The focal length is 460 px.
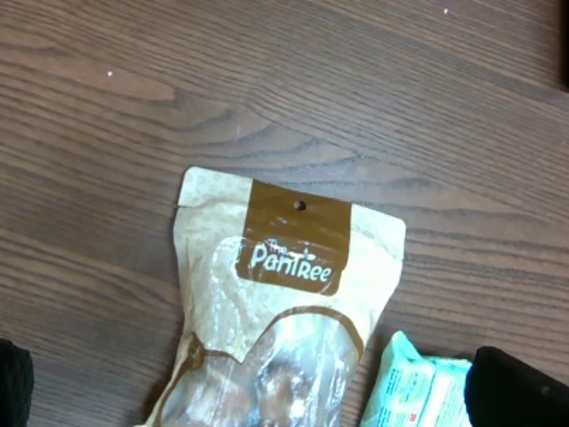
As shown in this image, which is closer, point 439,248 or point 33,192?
point 33,192

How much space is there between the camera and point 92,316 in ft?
0.942

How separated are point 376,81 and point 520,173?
0.125 metres

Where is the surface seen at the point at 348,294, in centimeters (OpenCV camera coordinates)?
(4.0, 5.2, 29.9)

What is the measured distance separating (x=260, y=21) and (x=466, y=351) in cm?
27.1

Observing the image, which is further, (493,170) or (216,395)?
(493,170)

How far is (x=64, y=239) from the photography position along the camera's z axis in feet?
0.932

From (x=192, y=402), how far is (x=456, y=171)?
23.5 centimetres

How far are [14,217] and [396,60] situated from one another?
0.278 meters

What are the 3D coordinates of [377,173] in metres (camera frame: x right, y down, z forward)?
(0.064, -0.028, 0.325)

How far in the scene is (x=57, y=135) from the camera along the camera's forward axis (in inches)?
11.17

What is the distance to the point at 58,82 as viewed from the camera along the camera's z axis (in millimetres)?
284

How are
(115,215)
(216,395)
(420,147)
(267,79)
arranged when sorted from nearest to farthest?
1. (216,395)
2. (115,215)
3. (267,79)
4. (420,147)

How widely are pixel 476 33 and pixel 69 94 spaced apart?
288 millimetres

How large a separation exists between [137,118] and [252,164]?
0.082 m

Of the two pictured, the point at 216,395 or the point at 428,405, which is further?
the point at 428,405

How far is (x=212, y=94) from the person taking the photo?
30.4cm

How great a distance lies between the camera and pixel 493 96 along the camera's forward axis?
1.124 feet

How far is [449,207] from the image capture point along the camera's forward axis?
33.5 cm

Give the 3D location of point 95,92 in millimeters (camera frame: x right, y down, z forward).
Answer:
(-124, -79, 289)

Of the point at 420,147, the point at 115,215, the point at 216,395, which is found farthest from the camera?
the point at 420,147

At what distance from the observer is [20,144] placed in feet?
0.916

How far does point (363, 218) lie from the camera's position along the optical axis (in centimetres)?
31.3
